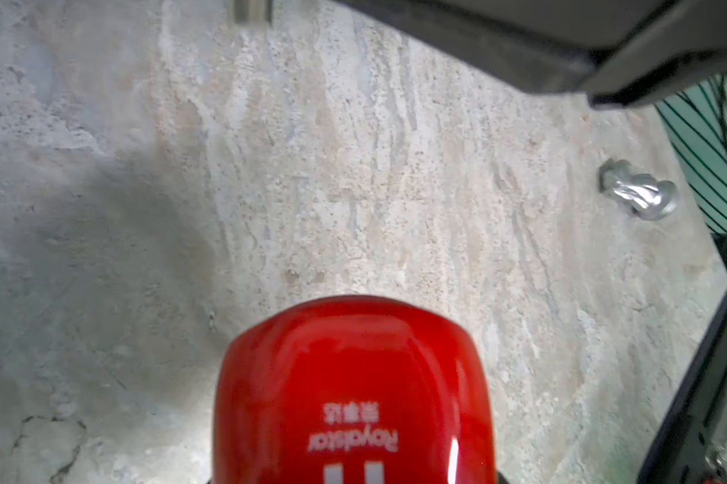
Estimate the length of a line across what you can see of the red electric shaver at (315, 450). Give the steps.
Physical span ≈ 5.1 cm
Opposite edges: (212, 450), (494, 450)
Span in the image = 494 - 212 = 282 px
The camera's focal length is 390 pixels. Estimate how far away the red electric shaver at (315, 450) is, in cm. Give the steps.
Distance from the camera = focal length · physical span / span in the image = 390 · 5.1 / 282 = 7.1 cm
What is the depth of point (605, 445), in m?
0.259
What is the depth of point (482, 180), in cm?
23.8
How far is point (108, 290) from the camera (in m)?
0.146
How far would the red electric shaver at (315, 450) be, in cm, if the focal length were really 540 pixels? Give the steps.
Distance from the camera = focal length · physical span / span in the image = 540 · 5.1 / 282 = 9.8 cm
